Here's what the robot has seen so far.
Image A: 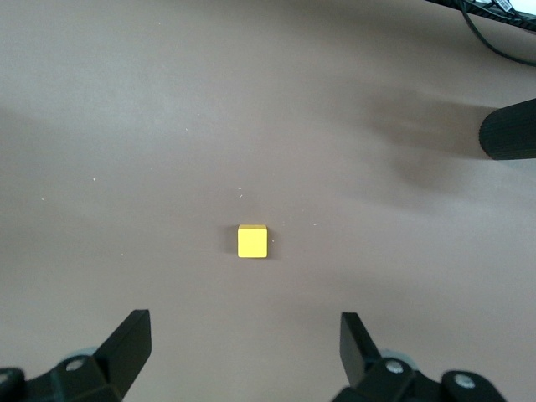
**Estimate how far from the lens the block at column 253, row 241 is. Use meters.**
~0.555 metres

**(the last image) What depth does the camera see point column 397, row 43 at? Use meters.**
~0.587 metres

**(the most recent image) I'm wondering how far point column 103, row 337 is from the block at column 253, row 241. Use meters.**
~0.350 metres

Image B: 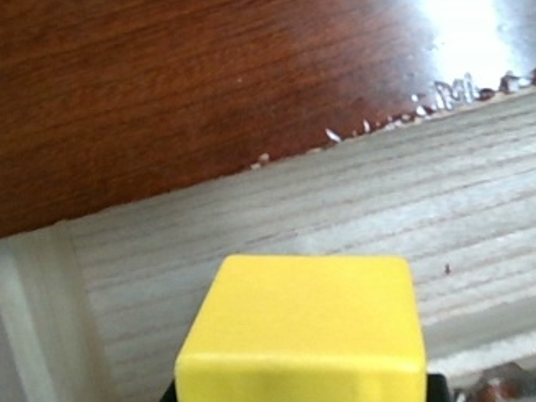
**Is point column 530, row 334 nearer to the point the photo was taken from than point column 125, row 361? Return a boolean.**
true

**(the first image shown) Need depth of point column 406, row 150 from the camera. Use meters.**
~0.603 metres

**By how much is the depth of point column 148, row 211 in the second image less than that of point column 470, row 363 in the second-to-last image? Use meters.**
0.364 metres

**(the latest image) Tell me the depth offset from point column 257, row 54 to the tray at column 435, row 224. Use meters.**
~0.086 metres

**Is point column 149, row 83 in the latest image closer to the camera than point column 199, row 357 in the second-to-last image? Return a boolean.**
true

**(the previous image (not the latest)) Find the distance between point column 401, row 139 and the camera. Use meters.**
~0.601 metres

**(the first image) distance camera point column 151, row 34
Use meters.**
~0.574 metres

